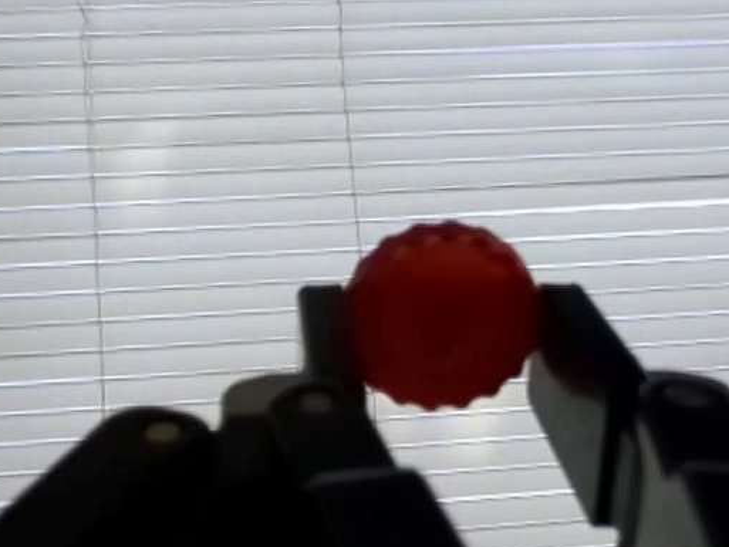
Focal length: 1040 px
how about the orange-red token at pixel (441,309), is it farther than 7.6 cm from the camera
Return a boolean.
True
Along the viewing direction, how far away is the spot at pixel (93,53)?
Approx. 74.9 cm
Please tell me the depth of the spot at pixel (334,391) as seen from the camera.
Approx. 12.8 cm
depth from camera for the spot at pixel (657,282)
Approx. 82.9 cm
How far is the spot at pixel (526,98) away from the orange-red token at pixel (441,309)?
Approx. 67.5 cm
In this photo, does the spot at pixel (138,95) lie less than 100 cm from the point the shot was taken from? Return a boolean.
True
